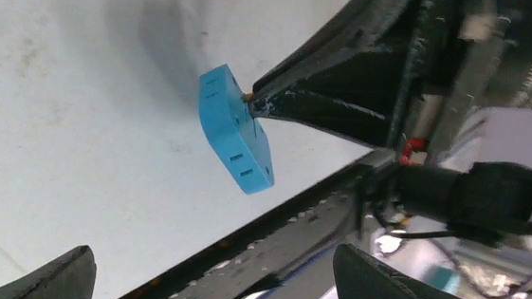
- is the blue folding extension socket more right than the gripper fingers
- yes
- How much more must the gripper move forward for its fingers to be level with the blue folding extension socket? A rough figure will do.
- 3 inches
